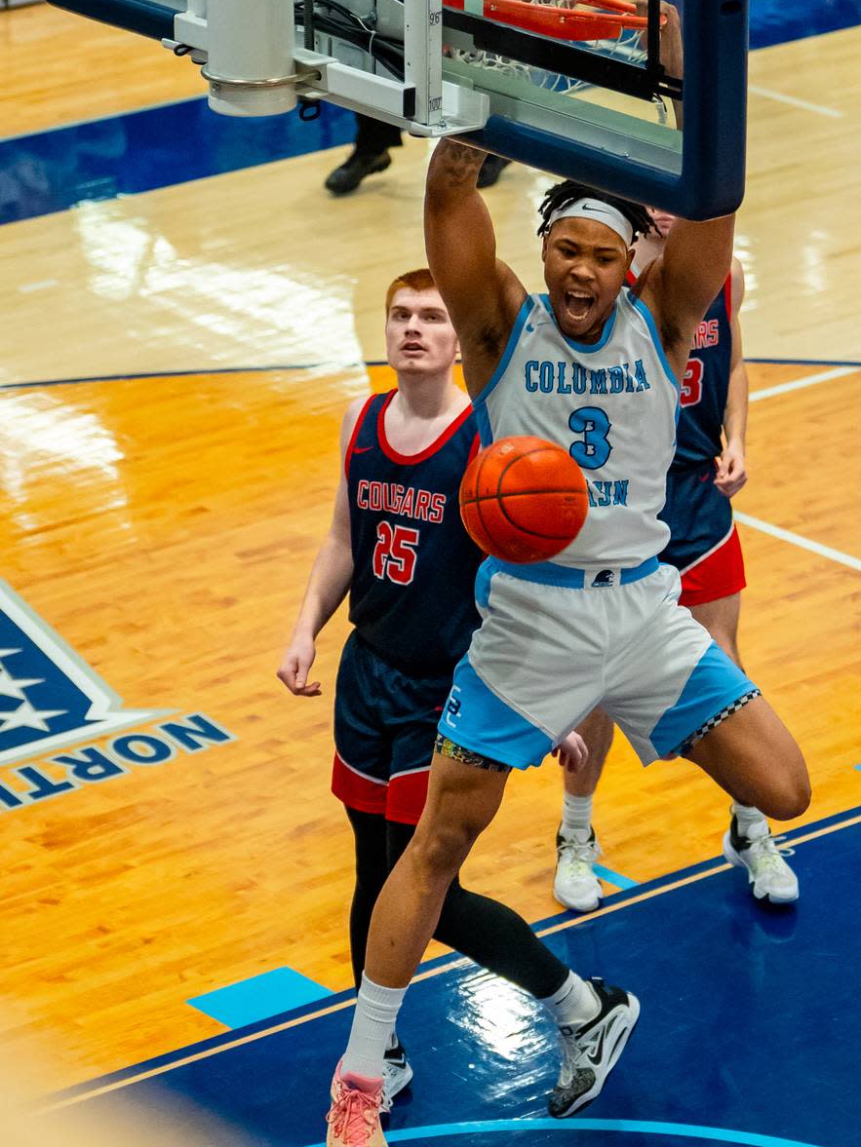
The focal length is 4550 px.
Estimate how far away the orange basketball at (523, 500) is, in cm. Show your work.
Edges: (459, 500), (589, 500)
Actual size ≈ 28.4 cm
Size in the image = 589 - 459 = 130 px
Distance = focal length * actual size / size in the image = 4550 * 28.4 / 130 = 994.0 cm
